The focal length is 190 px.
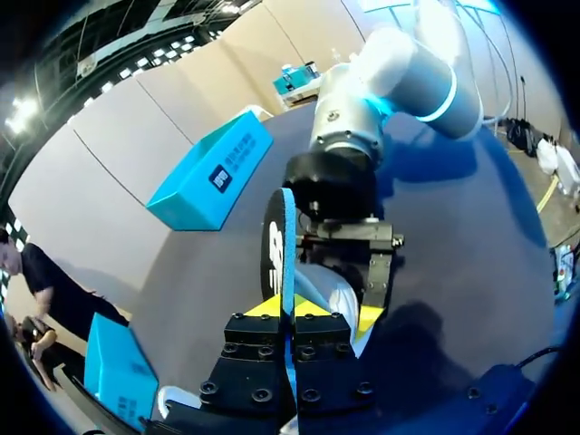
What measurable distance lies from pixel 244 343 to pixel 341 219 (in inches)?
5.59

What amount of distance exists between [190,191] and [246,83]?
2.542m

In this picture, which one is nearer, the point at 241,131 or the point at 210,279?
the point at 210,279

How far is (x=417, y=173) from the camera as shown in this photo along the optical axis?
257mm

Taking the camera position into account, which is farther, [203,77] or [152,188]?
[203,77]

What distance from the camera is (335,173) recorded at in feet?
0.437

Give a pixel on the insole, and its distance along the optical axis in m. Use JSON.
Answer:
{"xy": [287, 245], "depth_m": 0.105}

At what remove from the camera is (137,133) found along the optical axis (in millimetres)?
1113

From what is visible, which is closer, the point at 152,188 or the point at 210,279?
the point at 210,279

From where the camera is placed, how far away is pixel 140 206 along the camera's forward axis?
118.3 centimetres

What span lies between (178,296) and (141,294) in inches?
10.85

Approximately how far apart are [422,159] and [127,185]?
1.703 metres

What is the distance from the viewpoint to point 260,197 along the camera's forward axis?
0.434 metres

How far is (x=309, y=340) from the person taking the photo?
0.236 ft

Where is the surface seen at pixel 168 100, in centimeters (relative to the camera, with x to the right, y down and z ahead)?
(-120.7, -122.1, 134.7)

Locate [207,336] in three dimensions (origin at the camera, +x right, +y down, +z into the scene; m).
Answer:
(-0.138, 0.197, 0.265)

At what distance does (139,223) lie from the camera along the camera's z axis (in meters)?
1.160

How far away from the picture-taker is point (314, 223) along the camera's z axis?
0.203 m
